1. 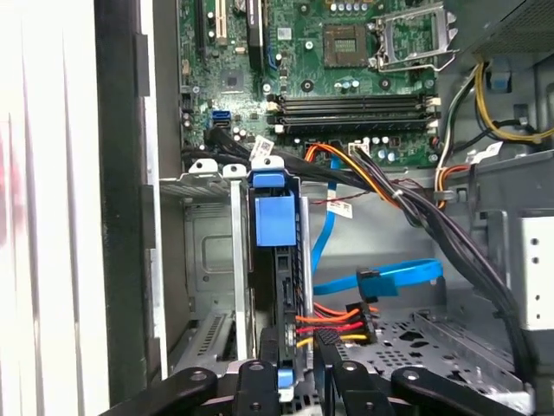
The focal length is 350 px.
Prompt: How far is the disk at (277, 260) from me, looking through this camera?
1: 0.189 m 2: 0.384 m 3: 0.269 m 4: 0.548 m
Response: 1: 0.189 m

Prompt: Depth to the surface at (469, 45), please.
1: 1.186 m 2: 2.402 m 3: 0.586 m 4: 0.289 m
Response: 4: 0.289 m

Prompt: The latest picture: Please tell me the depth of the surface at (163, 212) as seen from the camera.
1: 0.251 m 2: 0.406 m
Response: 1: 0.251 m

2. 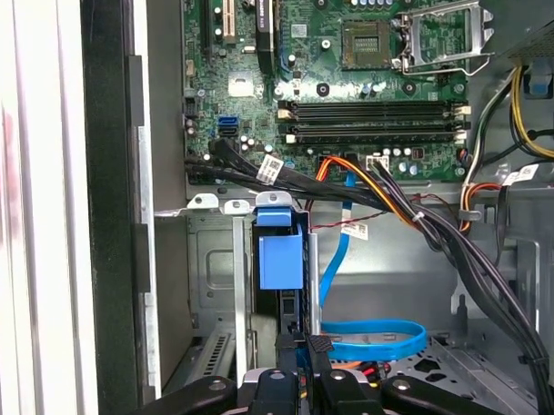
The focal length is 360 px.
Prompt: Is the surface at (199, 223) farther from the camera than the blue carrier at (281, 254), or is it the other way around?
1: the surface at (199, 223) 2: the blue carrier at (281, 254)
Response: 1: the surface at (199, 223)

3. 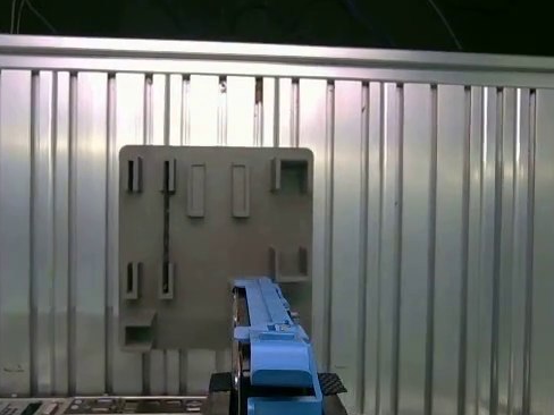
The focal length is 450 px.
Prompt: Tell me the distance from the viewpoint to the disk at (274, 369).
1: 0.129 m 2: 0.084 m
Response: 1: 0.129 m

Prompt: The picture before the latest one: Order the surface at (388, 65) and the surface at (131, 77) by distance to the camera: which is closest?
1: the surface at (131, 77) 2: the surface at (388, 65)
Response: 1: the surface at (131, 77)

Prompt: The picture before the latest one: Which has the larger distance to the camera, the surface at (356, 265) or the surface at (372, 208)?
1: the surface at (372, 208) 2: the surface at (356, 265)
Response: 2: the surface at (356, 265)

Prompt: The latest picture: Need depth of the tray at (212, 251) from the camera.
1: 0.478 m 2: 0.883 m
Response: 1: 0.478 m

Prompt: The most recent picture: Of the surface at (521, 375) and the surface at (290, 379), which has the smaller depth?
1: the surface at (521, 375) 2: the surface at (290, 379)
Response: 2: the surface at (290, 379)

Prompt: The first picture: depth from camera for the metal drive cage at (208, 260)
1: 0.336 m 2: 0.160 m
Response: 1: 0.336 m

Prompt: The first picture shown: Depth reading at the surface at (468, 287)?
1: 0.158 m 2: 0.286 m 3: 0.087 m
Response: 2: 0.286 m

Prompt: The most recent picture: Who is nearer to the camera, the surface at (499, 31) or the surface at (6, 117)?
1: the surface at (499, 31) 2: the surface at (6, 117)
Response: 2: the surface at (6, 117)

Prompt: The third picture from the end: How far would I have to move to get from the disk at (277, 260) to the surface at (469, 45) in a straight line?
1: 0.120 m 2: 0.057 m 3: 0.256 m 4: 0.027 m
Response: 3: 0.256 m

